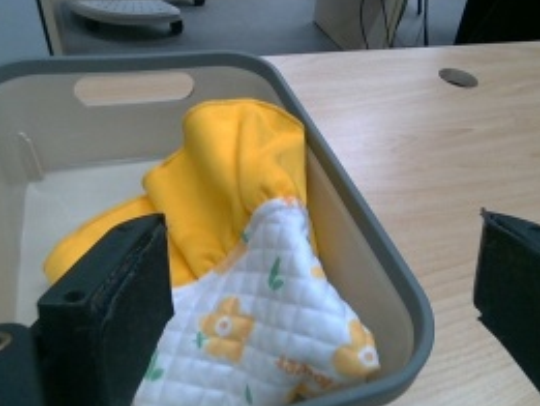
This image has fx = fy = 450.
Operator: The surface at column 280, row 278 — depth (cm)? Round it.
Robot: The camera is 20 centimeters from the surface at column 280, row 278.
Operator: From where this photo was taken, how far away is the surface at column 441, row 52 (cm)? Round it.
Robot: Looks like 60 centimeters.
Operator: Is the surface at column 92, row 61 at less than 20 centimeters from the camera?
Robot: no
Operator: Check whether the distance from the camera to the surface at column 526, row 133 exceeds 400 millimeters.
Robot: yes
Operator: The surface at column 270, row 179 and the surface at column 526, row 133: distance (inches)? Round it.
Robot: 15 inches
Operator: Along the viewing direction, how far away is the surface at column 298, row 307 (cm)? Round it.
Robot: Looks like 19 centimeters.
